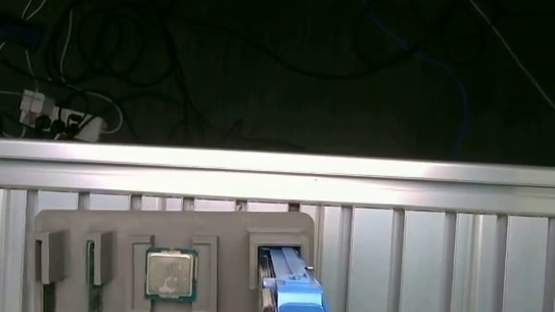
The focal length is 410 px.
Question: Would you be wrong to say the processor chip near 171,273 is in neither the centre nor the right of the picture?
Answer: no

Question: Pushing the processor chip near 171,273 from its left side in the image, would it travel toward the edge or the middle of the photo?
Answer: the middle

